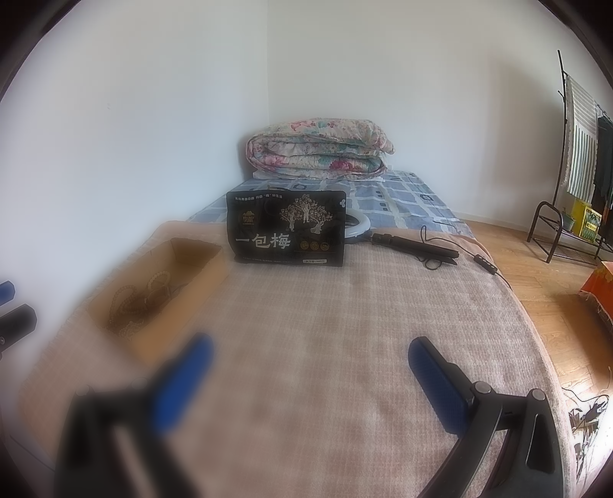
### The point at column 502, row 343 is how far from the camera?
26.9 centimeters

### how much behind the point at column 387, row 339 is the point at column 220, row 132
57.8 centimeters

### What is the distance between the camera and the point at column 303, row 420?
22.0 centimeters

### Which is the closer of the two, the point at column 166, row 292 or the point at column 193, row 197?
The point at column 166, row 292

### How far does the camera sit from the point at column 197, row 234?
60.8 centimeters

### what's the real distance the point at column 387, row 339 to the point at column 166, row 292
37.5 centimeters

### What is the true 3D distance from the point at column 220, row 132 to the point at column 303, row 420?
110.1 centimeters

